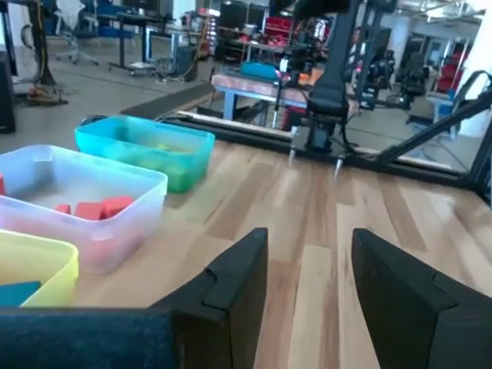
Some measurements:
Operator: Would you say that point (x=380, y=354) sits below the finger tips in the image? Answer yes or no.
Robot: Yes.
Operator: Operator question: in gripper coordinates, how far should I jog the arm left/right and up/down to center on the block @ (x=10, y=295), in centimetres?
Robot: In the gripper's frame, pointing the fingers straight at the block @ (x=10, y=295) calls for a shift of 21.3 centimetres left and 10.2 centimetres down.
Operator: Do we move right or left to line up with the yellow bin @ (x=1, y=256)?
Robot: Left, judging by the image.
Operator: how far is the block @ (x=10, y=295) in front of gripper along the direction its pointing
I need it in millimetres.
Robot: 103 millimetres more.
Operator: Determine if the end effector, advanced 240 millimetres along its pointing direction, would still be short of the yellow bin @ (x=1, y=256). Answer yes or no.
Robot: No.
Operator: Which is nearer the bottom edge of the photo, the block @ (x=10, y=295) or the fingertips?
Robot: The block @ (x=10, y=295) is nearer the bottom of the photo than the fingertips.
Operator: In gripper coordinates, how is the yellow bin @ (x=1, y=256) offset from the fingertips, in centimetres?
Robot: You'd move 23.2 centimetres left, 8.3 centimetres down and 12.5 centimetres forward.
